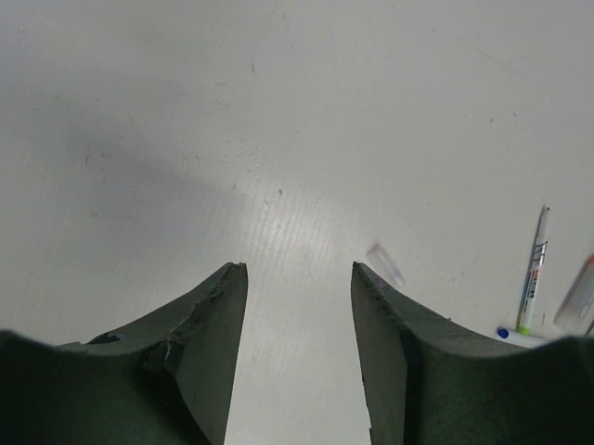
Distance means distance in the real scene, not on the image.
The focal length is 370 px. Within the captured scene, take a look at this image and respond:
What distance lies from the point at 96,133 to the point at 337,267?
202mm

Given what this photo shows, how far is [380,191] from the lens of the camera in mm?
305

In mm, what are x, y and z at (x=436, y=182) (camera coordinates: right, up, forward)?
(123, 39, 321)

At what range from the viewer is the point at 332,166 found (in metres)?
0.29

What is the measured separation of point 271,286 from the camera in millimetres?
288

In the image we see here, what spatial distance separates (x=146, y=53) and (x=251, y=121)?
8.1 cm

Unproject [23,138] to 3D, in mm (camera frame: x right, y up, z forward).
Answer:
(-171, 55, 225)

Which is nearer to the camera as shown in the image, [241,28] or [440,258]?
[241,28]

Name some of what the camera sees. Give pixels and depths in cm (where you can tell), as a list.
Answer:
- small clear cap (385, 264)
- white pen (534, 269): 36.5 cm

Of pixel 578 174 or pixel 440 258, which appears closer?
pixel 440 258

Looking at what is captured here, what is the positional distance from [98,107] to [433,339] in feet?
0.81

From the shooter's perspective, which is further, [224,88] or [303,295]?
[303,295]

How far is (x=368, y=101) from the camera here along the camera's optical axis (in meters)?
0.29

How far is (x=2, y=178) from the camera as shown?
0.22m

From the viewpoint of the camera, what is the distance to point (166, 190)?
0.835 feet

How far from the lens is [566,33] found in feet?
1.13

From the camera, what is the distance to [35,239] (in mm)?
234
